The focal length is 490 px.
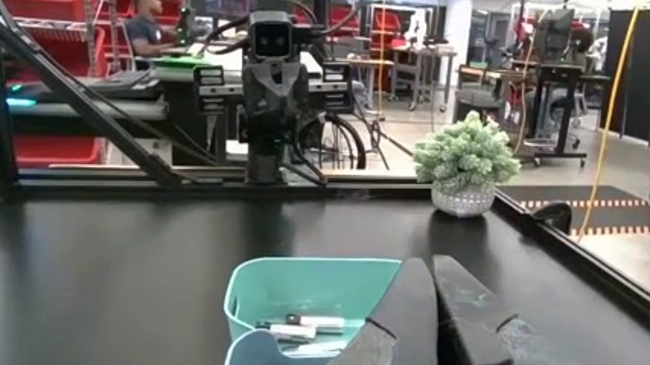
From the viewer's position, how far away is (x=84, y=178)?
0.75 metres

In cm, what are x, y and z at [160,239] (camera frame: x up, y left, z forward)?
(-6.6, 18.7, 58.1)

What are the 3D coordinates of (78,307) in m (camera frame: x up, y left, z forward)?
(-0.107, 0.208, 0.432)

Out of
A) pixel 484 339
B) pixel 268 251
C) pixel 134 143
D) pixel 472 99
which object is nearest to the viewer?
pixel 484 339

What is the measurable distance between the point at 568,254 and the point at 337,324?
1.150 feet

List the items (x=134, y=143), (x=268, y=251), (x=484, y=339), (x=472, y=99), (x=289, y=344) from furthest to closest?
1. (x=472, y=99)
2. (x=134, y=143)
3. (x=268, y=251)
4. (x=289, y=344)
5. (x=484, y=339)

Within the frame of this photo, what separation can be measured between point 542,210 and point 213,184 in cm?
49.0

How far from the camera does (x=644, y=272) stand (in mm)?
2227

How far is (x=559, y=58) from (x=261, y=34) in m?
4.25

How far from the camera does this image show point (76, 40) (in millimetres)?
2229

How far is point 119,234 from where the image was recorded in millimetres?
589

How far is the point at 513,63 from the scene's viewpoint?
4331 millimetres

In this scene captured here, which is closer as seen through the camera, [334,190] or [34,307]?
[34,307]

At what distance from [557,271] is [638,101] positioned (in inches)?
172.39

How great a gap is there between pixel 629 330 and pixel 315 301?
299 millimetres

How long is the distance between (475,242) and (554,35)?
13.543 feet

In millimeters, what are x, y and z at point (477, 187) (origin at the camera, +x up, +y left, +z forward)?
(-8, -216, 682)

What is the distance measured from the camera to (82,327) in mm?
402

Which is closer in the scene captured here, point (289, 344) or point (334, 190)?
point (289, 344)

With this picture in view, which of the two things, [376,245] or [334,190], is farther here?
[334,190]

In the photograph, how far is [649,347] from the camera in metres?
0.41

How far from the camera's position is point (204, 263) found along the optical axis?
0.53 metres

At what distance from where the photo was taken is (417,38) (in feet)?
15.00
